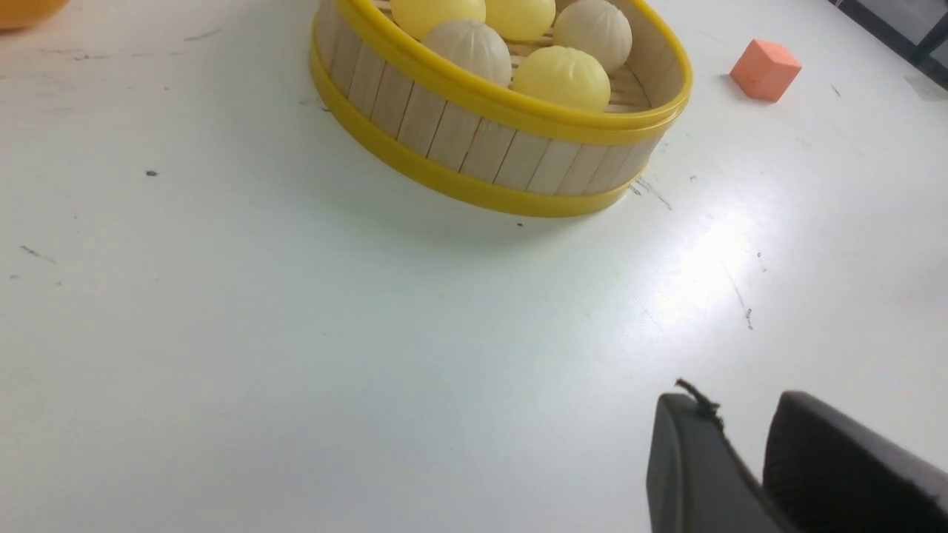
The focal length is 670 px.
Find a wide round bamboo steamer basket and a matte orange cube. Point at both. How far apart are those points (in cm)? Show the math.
Wide round bamboo steamer basket: at (531, 158), depth ≈ 34.1 cm
Matte orange cube: at (765, 71), depth ≈ 55.8 cm
Offset in the image plane ≈ 23.8 cm
Depth offset = 55.8 - 34.1 = 21.7 cm
Total distance = √(offset in the image plane² + depth offset²) = √(23.8² + 21.7²) = 32.2 cm
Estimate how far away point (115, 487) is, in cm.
20.9
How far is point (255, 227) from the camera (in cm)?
29.7
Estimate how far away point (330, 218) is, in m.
0.316
